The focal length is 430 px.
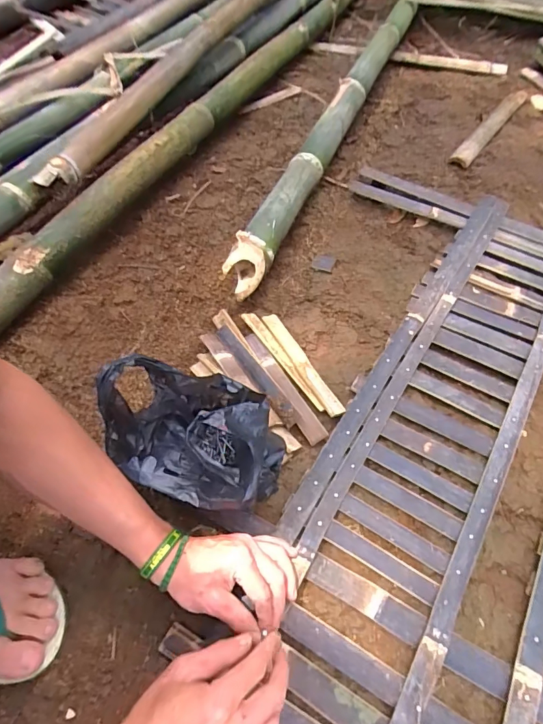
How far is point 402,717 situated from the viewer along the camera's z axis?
40.1 centimetres

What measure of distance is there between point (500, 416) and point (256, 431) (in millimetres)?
354

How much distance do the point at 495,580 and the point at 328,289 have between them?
0.48 m

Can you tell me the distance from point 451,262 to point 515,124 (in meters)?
0.56

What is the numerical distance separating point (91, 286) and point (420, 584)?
67.9 cm

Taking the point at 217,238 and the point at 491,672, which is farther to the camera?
the point at 217,238

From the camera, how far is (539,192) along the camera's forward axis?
0.85m

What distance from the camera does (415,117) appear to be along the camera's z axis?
1058 millimetres

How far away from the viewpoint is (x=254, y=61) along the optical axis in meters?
1.09

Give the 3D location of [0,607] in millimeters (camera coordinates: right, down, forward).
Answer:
(-275, 250, 460)

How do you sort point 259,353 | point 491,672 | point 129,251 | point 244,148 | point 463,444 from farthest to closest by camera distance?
1. point 244,148
2. point 129,251
3. point 259,353
4. point 463,444
5. point 491,672

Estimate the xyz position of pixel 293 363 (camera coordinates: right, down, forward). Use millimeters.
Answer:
(33, 2, 638)

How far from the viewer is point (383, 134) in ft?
3.35

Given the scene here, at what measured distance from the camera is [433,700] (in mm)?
413

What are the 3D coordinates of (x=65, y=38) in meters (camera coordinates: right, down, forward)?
(-0.577, -0.915, 1.266)

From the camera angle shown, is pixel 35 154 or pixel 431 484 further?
pixel 35 154

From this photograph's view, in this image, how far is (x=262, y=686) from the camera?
0.37 metres

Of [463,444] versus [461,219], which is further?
[461,219]

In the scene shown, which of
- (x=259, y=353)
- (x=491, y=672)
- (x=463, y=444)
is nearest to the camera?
(x=491, y=672)

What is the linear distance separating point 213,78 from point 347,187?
0.54m

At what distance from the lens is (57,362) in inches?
26.53

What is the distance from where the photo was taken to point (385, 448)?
56.2 centimetres

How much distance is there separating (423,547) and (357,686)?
0.15 m
